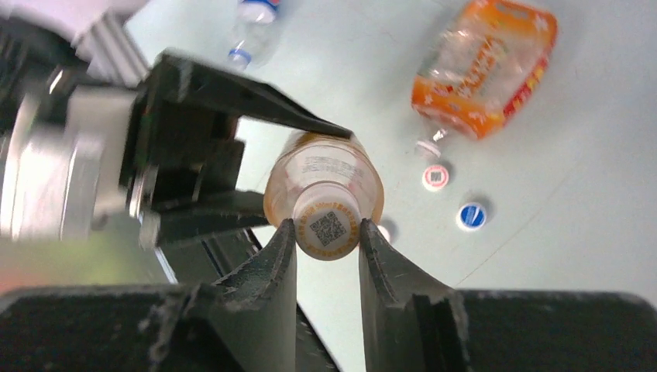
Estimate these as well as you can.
d(the cap @ x=471, y=217, the printed code @ x=327, y=228) (metres):
0.27
the cap @ x=471, y=217 width across (metres):
0.03
estimated depth of the printed code @ x=327, y=228 (metres):
0.14
grip width for the printed code @ x=327, y=228 (metres):
0.01
